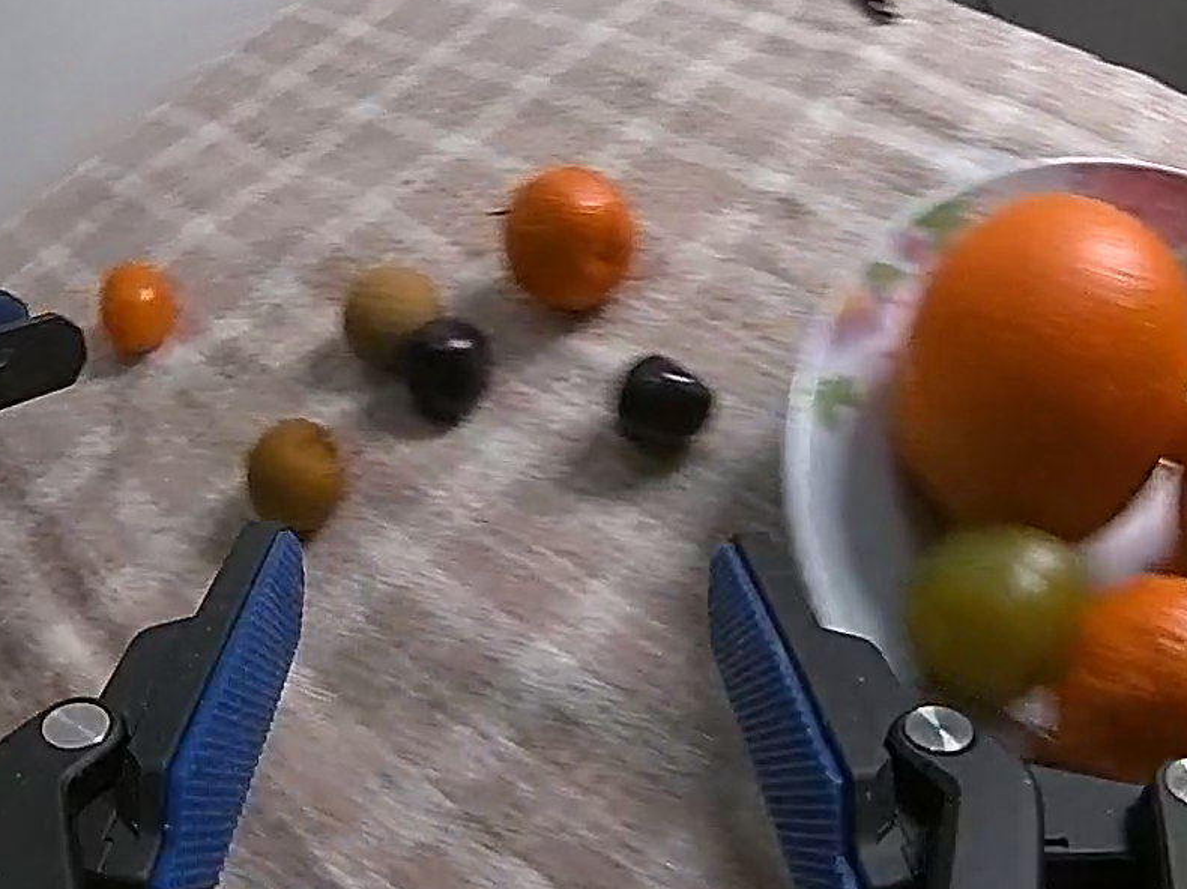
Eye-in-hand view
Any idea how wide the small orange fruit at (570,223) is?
3.4 cm.

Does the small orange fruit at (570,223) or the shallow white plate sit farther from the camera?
The small orange fruit.

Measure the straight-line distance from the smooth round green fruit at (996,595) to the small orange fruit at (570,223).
14.1 cm.

